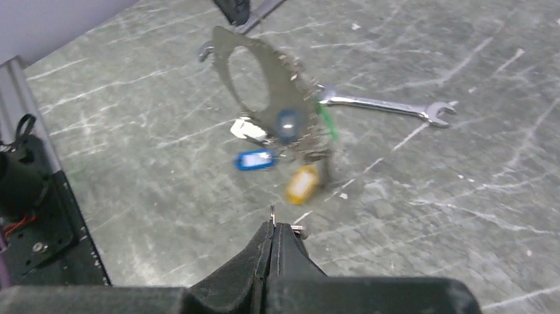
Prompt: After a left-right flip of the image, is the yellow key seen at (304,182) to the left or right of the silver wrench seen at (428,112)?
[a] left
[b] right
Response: b

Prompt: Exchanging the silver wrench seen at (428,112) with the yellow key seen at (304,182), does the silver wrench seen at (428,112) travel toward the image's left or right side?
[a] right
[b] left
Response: b

